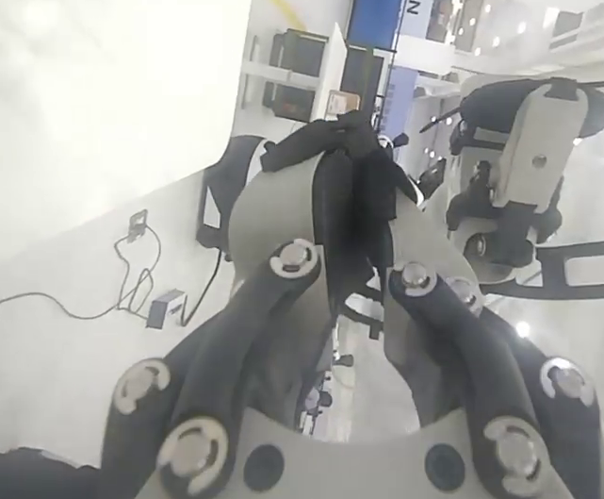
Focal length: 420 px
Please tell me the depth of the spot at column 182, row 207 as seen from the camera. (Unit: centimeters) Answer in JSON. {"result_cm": 219.4}
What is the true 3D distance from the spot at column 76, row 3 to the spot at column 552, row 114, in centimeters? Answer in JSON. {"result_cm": 28.8}
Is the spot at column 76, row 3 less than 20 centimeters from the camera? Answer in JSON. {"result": false}
